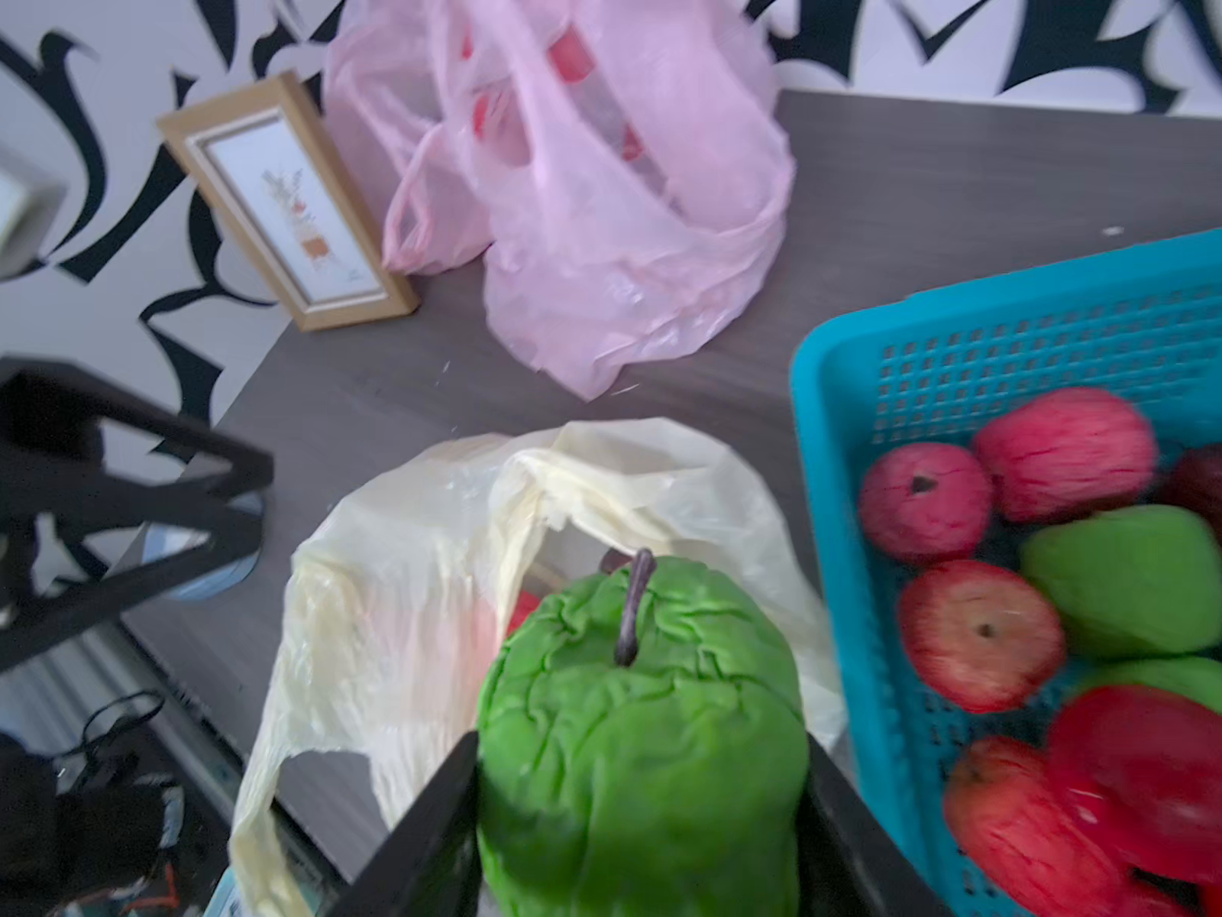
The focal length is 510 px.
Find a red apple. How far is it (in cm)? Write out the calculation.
Location: (977, 622)
Opposite edges: (926, 684), (1027, 583)
Span in pixels = √((1027 − 926)² + (684 − 583)²) = 143 px
Real span ≈ 6.3 cm
Distance from the camera = focal length × real span ÷ span in pixels = 510 × 6.3 ÷ 143 = 22.5 cm
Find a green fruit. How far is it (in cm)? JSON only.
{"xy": [1129, 571], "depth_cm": 22.5}
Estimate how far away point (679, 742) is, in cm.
7.4
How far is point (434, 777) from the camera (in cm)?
8.0
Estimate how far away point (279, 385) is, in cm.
56.9
